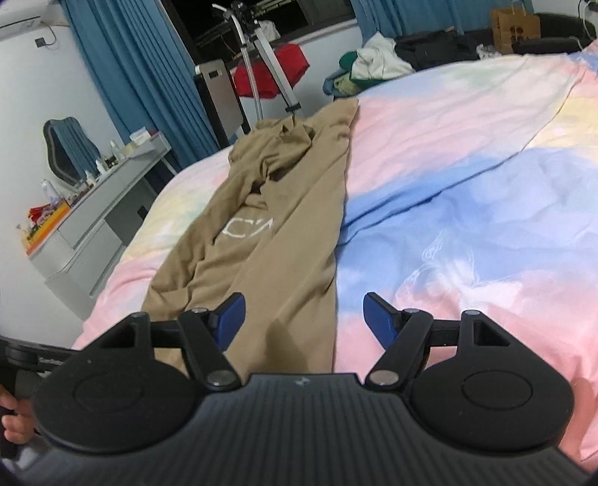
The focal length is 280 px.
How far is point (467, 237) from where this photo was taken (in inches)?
8.73

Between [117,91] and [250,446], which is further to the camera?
[117,91]

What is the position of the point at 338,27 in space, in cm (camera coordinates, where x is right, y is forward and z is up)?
(20.2, 134.3, 124.6)

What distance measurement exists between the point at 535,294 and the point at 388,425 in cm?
18.4

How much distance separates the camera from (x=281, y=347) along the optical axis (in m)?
0.166

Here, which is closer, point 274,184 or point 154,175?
point 274,184

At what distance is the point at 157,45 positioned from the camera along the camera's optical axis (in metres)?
1.368

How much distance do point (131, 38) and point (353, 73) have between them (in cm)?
160.9

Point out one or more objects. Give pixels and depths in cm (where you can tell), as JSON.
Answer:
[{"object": "bed cover", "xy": [467, 186], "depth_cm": 27.0}, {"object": "brown paper bag", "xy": [515, 26]}, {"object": "metal stand", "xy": [264, 54], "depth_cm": 102.0}, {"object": "tan garment", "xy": [283, 239]}, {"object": "grey dresser", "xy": [100, 217], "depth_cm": 113.9}]

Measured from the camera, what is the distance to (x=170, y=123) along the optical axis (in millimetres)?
1735

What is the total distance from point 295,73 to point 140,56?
4.008 feet

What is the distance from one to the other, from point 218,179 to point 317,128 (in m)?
0.232

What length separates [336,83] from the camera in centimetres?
137.4

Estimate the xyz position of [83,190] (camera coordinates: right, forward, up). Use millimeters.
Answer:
(-1289, 1227, 249)

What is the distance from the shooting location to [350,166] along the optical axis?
1.272ft

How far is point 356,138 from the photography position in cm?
44.5

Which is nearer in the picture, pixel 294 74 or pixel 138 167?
pixel 294 74

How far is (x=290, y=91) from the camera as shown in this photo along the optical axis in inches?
44.14
